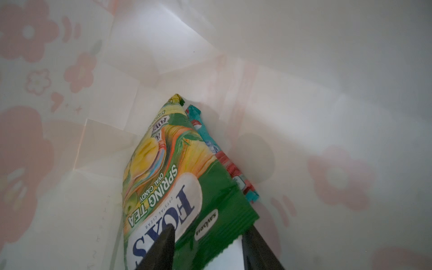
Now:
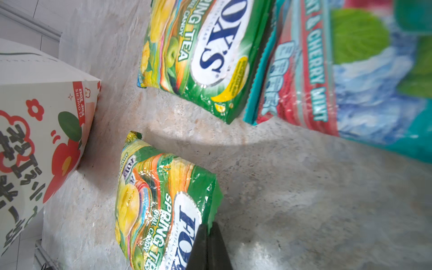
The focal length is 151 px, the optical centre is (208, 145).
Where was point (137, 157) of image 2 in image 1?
moved
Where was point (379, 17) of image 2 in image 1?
out of view
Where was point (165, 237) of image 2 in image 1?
moved
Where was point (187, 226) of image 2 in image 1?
moved
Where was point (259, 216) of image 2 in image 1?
out of view
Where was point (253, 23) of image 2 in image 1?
out of view
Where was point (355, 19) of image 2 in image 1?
out of view
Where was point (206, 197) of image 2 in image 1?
moved
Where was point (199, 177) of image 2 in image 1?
moved
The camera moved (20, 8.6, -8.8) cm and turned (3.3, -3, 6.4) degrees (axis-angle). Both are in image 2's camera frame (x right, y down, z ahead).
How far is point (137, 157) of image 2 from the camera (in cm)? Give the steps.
Match in image 1: it moved, so can't triangulate
Estimated depth ≈ 15.1 cm
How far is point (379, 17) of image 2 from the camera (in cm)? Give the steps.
Match in image 1: out of view, so can't triangulate
Estimated depth ≈ 6.1 cm
